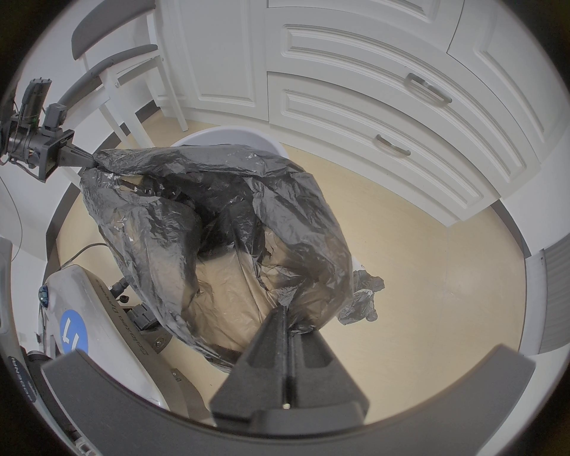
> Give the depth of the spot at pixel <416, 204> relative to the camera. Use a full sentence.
The camera sees the spot at pixel <416, 204> at a depth of 45.5 centimetres.
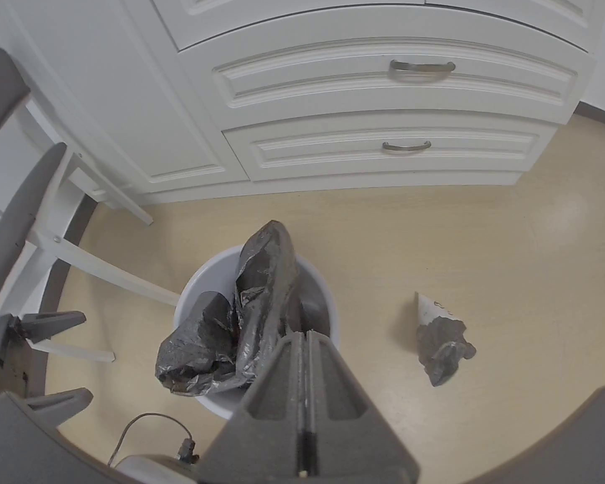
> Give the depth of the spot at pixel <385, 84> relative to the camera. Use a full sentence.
The camera sees the spot at pixel <385, 84> at a depth of 29.5 centimetres.
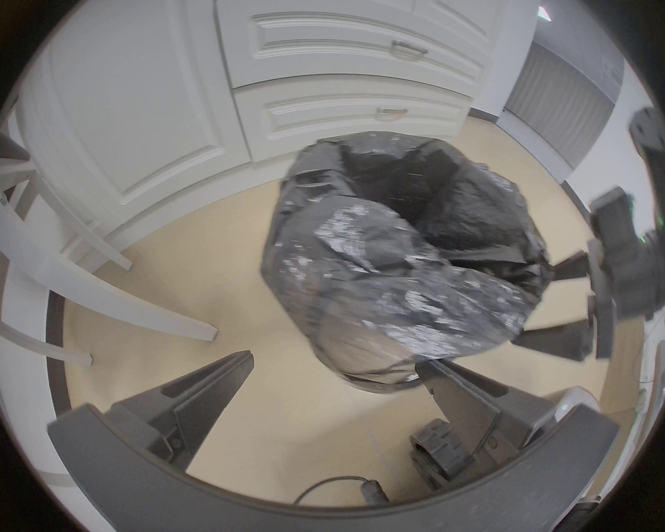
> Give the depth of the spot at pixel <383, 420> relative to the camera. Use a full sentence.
The camera sees the spot at pixel <383, 420> at a depth of 23.5 centimetres.
